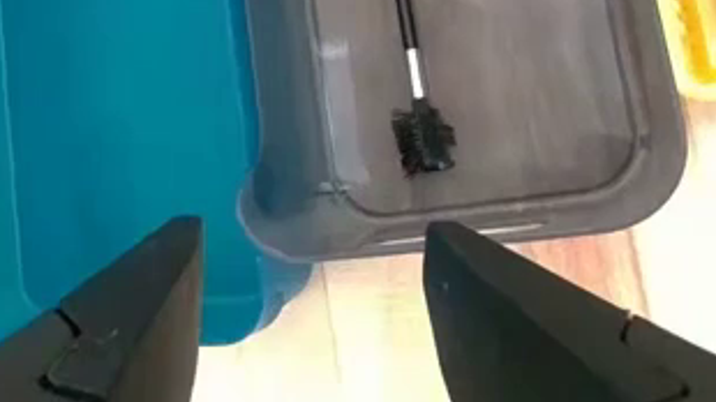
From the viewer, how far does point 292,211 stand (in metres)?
0.293

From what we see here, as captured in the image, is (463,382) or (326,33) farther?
(326,33)

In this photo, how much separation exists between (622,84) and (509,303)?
23.3 centimetres

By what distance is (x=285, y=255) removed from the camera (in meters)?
0.249

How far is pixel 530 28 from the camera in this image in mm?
304

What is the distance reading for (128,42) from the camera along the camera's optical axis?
1.201 ft

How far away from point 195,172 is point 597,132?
0.580ft

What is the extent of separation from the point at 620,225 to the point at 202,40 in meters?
0.213

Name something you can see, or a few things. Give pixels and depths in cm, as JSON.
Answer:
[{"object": "blue tray", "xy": [84, 47], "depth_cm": 37.5}]

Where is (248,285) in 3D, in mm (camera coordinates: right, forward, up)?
(-51, 345, -38)

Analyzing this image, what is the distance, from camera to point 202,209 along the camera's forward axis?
352mm

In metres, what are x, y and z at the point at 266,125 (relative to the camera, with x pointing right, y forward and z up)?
(-0.036, 0.287, 0.029)

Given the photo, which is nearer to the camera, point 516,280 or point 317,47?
point 516,280

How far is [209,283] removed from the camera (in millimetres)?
351

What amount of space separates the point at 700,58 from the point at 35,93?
31.3cm

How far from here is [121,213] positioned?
36.8 cm

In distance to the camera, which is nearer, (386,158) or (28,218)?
(386,158)

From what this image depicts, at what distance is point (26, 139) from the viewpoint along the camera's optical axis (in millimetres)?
387
